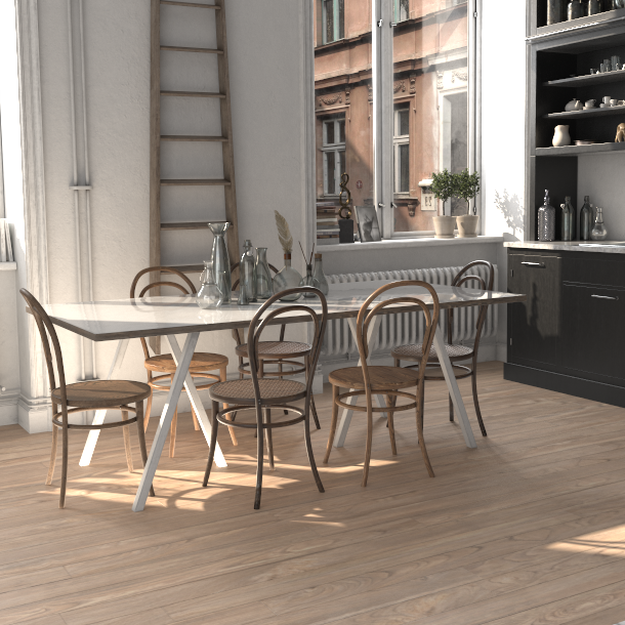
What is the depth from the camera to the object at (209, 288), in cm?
417.7
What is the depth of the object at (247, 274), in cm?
441.1
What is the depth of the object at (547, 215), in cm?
616.5
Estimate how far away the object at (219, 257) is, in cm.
445.9
